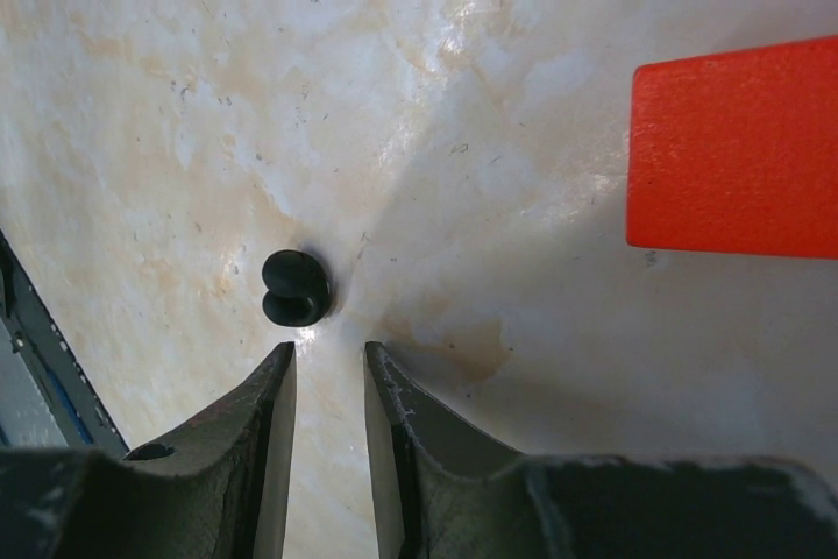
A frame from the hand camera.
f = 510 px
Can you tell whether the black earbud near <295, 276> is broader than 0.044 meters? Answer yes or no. no
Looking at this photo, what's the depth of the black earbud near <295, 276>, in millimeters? Its depth is about 152 millimeters.
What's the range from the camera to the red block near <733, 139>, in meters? Around 0.061 meters.
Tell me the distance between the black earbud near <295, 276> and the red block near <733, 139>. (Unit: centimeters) 11.2 centimeters
